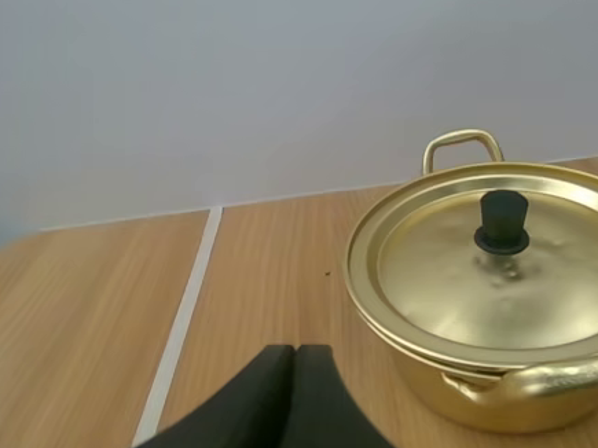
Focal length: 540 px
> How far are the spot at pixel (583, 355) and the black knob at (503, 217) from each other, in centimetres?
7.6 centimetres
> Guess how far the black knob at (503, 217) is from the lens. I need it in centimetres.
25.1 centimetres
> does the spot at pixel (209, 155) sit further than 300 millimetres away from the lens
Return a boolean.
true
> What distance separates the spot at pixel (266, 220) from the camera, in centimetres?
47.9 centimetres
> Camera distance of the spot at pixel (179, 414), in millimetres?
319 millimetres
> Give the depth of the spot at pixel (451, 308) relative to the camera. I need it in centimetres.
24.4 centimetres
